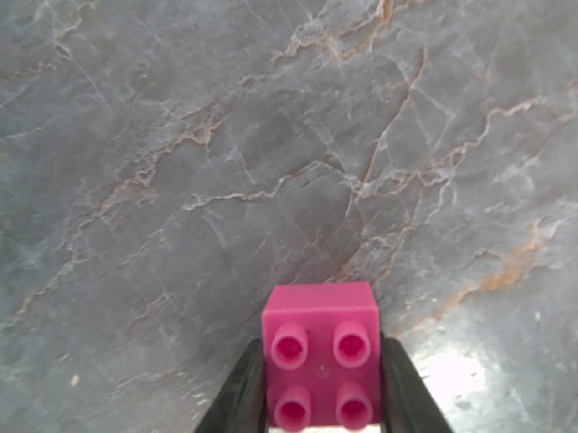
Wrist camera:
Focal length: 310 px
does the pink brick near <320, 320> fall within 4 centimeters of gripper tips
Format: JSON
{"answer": true}
